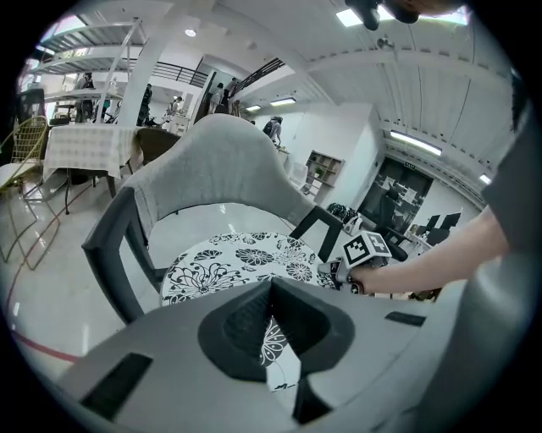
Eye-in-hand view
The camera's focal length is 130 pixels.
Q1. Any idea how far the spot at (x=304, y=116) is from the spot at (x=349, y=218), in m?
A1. 3.21 m

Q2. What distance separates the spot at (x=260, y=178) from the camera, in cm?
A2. 43 cm

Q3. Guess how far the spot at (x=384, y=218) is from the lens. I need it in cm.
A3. 137 cm

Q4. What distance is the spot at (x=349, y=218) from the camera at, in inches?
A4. 99 in

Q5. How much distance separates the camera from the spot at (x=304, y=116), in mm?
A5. 3233 mm

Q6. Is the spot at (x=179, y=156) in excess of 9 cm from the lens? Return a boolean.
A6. true

